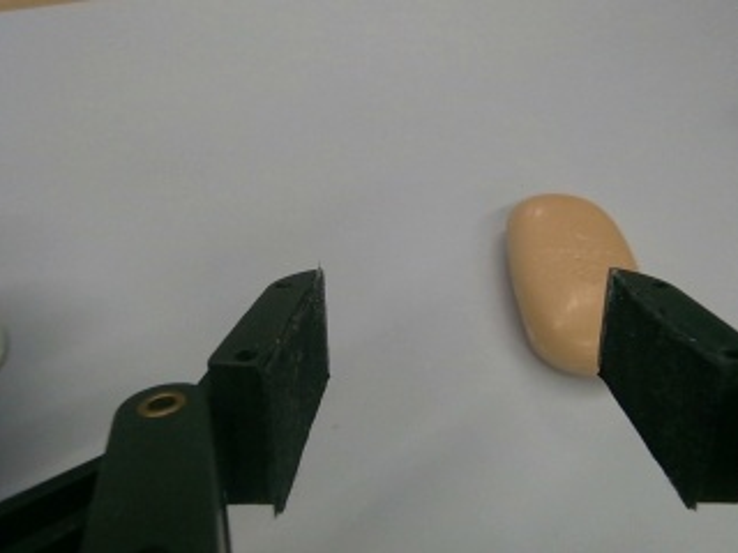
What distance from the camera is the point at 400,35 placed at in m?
0.343

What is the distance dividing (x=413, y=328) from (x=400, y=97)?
15.9 centimetres

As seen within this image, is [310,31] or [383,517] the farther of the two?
[310,31]

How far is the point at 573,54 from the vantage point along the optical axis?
346 millimetres

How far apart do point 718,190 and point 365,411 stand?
0.242 m

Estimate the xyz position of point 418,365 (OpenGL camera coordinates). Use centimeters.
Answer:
(2.0, -3.6, -20.0)

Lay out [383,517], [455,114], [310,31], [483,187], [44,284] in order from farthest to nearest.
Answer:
[310,31], [455,114], [483,187], [44,284], [383,517]

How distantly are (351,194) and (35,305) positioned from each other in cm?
14.0

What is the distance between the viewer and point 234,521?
165 mm

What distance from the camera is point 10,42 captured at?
12.05 inches

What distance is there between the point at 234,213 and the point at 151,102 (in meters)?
0.096

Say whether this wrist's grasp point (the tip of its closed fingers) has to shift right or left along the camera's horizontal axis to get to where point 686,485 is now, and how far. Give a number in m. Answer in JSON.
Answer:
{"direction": "right", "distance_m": 0.029}

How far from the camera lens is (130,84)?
11.46 inches

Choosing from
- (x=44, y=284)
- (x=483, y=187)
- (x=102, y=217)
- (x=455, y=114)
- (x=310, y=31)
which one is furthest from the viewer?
(x=310, y=31)

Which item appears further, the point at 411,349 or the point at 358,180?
the point at 358,180

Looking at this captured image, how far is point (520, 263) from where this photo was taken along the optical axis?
213mm

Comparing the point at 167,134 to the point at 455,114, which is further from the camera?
the point at 455,114

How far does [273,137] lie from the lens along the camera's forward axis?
0.895 ft

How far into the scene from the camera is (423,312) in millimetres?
214

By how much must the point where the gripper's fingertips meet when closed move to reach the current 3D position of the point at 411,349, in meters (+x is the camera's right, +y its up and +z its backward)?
(-0.002, -0.022, -0.092)

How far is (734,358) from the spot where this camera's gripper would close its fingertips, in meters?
0.056

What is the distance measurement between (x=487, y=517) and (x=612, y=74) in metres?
0.307

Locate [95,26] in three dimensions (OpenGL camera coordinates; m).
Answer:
(-0.168, 0.155, -0.323)

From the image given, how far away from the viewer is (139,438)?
0.209 ft

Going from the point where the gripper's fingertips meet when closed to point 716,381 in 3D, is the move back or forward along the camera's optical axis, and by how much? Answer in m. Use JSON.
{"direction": "back", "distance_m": 0.047}

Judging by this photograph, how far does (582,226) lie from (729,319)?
0.086 m

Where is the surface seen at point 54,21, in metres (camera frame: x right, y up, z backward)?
(-0.191, 0.156, -0.322)
